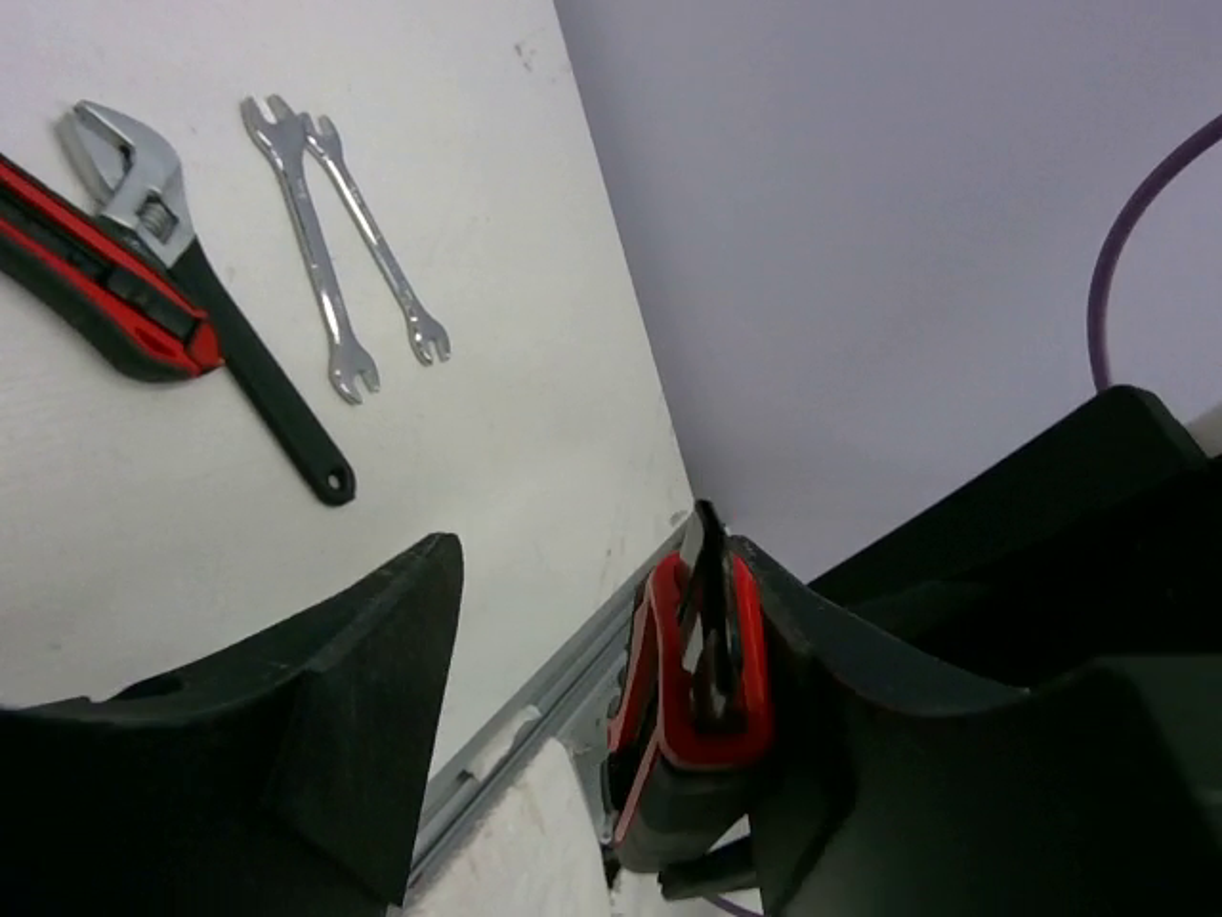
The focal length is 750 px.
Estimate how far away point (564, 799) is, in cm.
46.9
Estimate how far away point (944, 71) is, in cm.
63.0
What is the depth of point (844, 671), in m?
0.079
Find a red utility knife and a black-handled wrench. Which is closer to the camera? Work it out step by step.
Red utility knife: pixel (79, 268), depth ≈ 26.3 cm
Black-handled wrench: pixel (128, 167), depth ≈ 29.1 cm
Compare the depths: 26.3 < 29.1
Answer: red utility knife
